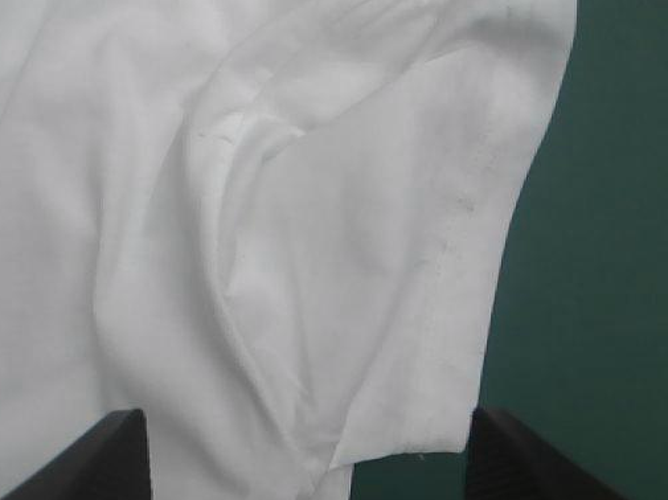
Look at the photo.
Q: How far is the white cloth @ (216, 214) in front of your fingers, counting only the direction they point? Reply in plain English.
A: Approx. 10.5cm.
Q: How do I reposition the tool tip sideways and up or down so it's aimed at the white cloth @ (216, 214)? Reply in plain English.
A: I'd say 2.8cm to the left and 1.9cm up.
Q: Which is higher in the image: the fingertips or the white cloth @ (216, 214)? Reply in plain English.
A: In the image, the white cloth @ (216, 214) appears higher than the fingertips.
